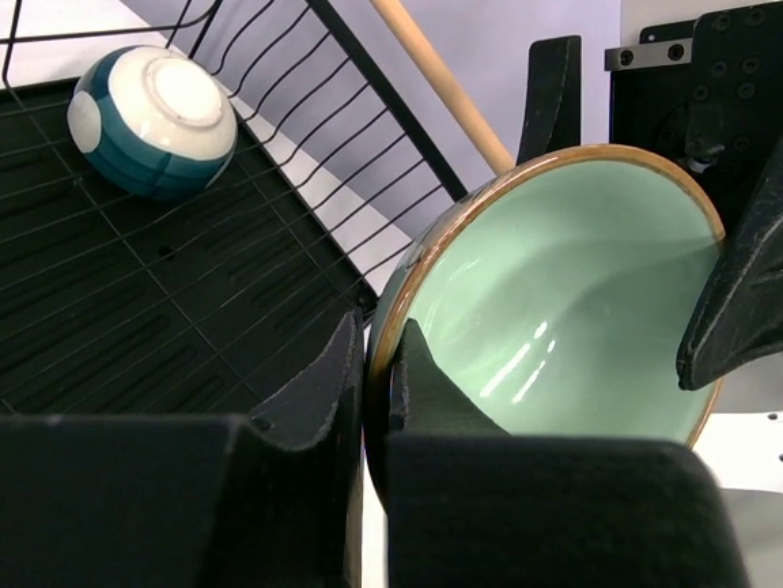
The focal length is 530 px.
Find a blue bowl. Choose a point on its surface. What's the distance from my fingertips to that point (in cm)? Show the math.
Where the fingertips would meet: at (387, 328), depth ~ 14.9 cm
Blue bowl: at (148, 117), depth ~ 35.1 cm
Forward = object depth - fingertip depth = 35.1 - 14.9 = 20.2 cm
Right of the fingertips ~ -16.7 cm
Down from the fingertips ~ -11.5 cm
Distance = sqrt(forward**2 + right**2 + down**2) = sqrt(20.2**2 + (-16.7)**2 + (-11.5)**2) = 28.6 cm
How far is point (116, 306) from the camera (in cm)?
37.1
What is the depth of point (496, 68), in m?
0.544
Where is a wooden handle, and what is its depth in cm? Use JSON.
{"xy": [457, 101], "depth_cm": 42.0}
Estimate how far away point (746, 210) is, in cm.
14.9
